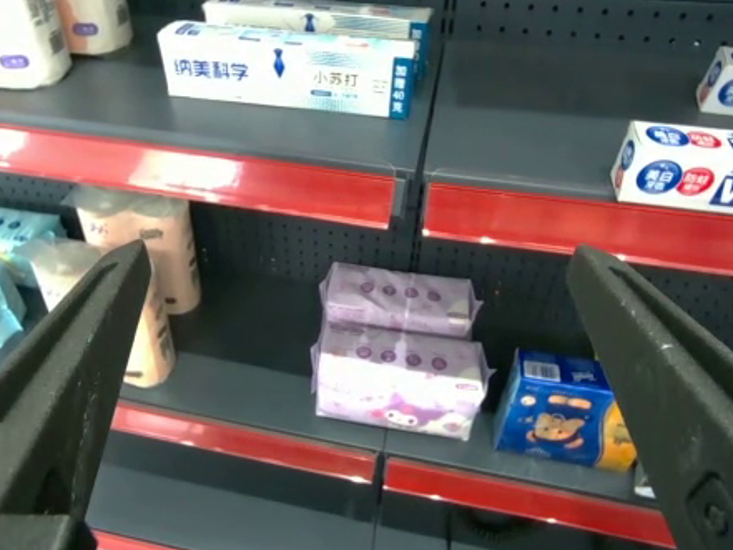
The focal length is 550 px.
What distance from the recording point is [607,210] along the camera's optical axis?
1.312ft

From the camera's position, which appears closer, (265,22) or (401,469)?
(265,22)

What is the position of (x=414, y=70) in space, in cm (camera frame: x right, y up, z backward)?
(3.9, 17.0, -46.3)

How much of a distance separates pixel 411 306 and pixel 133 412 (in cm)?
39.5

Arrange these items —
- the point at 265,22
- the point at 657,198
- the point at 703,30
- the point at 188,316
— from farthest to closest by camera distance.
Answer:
the point at 188,316
the point at 703,30
the point at 265,22
the point at 657,198

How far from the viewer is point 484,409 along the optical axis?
2.441 feet

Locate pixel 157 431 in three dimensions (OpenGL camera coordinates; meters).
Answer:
(-0.277, -0.207, -0.700)

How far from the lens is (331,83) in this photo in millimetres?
464

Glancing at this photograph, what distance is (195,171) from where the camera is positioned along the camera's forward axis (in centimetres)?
42.8

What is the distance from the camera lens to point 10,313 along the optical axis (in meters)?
0.762

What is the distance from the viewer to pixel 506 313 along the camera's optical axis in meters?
0.870

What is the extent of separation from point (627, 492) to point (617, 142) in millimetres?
433

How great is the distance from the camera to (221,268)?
3.020ft

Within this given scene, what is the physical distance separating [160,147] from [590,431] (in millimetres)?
553

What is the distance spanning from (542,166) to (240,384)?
1.629ft

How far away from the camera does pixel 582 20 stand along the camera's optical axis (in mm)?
602

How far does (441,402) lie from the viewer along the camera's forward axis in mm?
661

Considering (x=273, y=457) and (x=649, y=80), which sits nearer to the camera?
(x=649, y=80)

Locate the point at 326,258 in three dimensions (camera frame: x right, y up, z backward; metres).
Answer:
(-0.066, 0.027, -0.884)

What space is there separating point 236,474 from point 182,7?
78.7cm

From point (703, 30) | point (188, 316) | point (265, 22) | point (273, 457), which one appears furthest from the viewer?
point (188, 316)

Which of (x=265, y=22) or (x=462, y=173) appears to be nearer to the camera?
(x=462, y=173)

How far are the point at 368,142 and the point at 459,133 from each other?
0.259 ft
